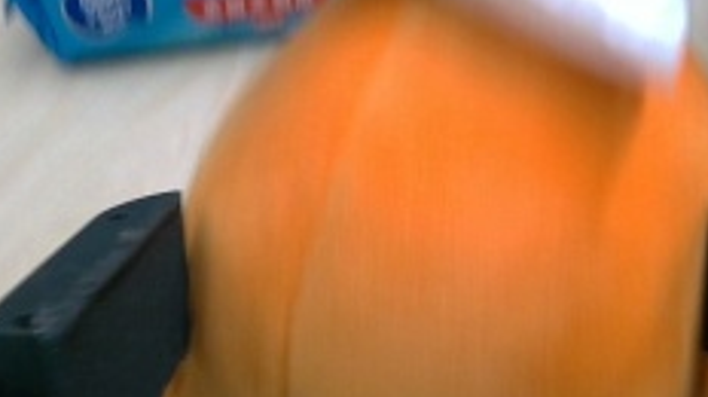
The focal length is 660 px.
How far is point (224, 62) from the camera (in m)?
0.290
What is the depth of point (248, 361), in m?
0.086
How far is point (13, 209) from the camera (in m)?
0.235
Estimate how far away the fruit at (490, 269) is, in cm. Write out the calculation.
Real size ~ 7.1 cm
Endpoints: (190, 257), (702, 279)
Size in the image = sqrt((702 - 190)**2 + (279 - 257)**2) = 512 px
Depth = focal length * real size / size in the image = 660 * 7.1 / 512 = 9.2 cm
